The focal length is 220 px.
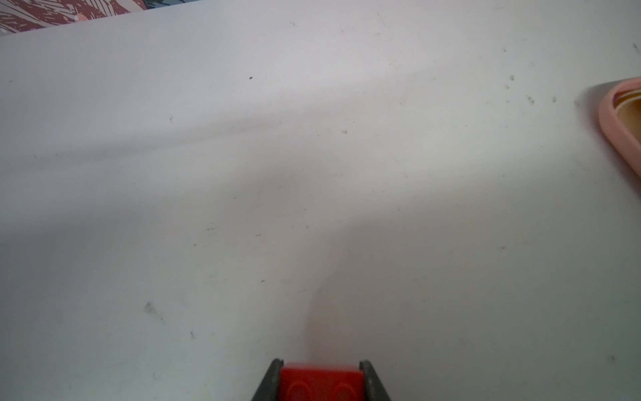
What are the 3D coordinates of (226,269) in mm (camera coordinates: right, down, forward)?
(-59, 41, 140)

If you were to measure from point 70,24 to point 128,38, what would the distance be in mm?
88

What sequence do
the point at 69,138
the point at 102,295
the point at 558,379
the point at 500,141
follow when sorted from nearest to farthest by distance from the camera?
the point at 558,379 < the point at 102,295 < the point at 500,141 < the point at 69,138

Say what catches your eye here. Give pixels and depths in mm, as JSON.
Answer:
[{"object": "red brick", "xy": [321, 386], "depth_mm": 78}]

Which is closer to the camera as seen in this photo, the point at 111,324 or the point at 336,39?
the point at 111,324

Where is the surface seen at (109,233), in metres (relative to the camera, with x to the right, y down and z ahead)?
(-0.146, 0.022, 0.153)

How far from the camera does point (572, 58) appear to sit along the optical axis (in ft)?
0.645

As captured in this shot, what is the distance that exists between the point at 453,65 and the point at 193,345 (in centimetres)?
27.7

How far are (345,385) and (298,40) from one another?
0.846 ft

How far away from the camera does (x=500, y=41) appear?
210mm

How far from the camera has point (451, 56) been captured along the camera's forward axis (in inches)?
8.08

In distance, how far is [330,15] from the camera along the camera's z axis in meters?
0.240

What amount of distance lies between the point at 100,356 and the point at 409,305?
0.174 metres

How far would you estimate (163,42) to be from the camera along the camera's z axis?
0.776 feet

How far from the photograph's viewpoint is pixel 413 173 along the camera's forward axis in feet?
0.522

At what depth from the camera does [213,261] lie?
0.466ft

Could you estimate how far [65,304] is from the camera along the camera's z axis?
0.136 m
